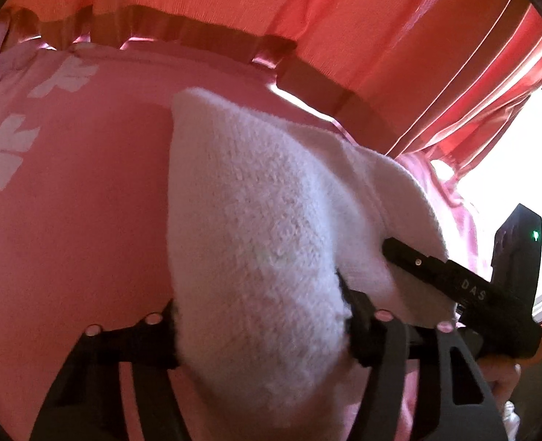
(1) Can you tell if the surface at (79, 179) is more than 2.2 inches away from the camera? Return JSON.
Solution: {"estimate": true}
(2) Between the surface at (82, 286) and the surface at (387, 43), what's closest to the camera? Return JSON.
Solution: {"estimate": "surface at (82, 286)"}
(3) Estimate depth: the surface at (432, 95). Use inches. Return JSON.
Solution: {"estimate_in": 9.9}
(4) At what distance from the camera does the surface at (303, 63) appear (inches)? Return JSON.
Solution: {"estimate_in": 11.5}
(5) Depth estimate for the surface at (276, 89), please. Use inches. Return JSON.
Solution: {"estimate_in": 13.1}
